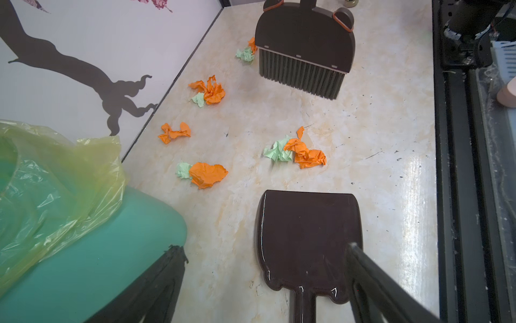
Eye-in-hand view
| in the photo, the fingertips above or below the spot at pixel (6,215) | below |
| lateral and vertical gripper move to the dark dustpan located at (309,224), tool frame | right: 8.5 cm / down: 15.1 cm |
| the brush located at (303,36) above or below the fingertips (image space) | above |
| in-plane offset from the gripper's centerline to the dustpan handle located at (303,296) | right: 6.4 cm / down: 20.2 cm |
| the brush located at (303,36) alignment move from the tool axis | right: 6.2 cm / up: 11.1 cm |
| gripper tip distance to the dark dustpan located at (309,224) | 23.7 cm |
